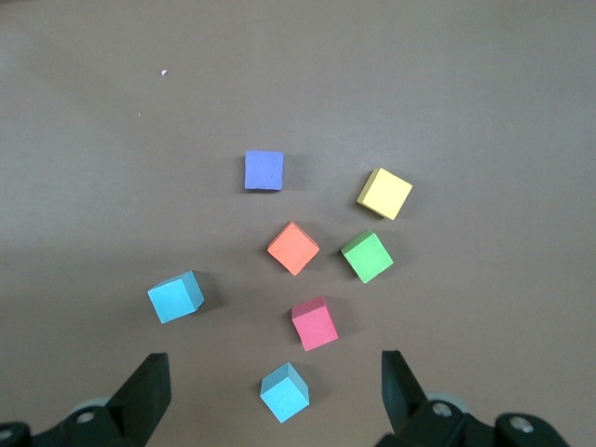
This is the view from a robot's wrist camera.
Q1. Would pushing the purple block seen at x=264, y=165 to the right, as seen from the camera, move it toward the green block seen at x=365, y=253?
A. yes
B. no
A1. A

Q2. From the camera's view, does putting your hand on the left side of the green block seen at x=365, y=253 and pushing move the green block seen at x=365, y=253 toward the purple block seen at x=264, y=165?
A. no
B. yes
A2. A

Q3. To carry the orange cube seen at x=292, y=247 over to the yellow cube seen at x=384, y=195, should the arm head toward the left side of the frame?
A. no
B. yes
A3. A

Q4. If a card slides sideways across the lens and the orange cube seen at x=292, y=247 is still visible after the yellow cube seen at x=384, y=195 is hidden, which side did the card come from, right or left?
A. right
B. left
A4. A

